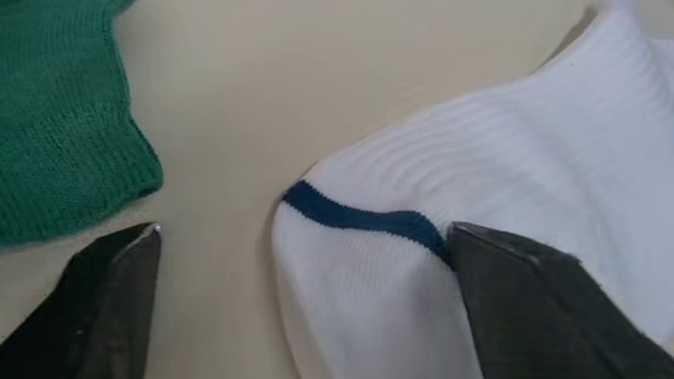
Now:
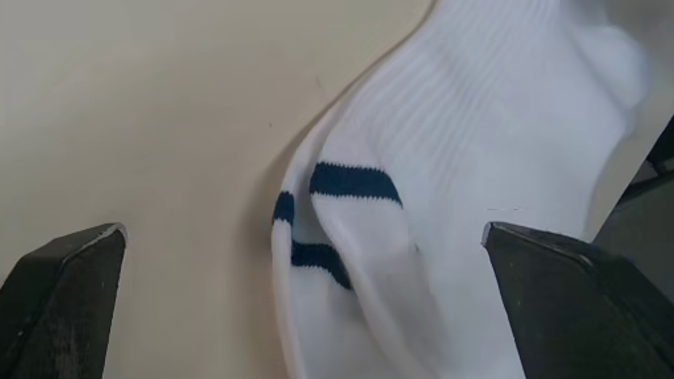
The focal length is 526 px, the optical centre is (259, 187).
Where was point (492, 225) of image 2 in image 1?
on the gripper
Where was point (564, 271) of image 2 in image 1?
on the gripper
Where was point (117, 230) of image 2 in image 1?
on the gripper
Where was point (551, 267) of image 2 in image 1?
on the gripper
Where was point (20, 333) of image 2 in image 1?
on the gripper
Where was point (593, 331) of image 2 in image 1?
on the gripper
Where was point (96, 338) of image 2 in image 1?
on the gripper
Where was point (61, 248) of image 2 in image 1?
on the gripper
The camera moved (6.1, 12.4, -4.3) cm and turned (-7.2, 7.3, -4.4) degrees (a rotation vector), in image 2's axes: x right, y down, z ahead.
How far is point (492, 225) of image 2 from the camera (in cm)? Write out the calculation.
Match in image 1: it moves with the camera, so can't triangulate
Depth: about 10.0 cm
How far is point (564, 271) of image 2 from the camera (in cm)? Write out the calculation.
Match in image 1: it moves with the camera, so can't triangulate
Depth: about 7.6 cm
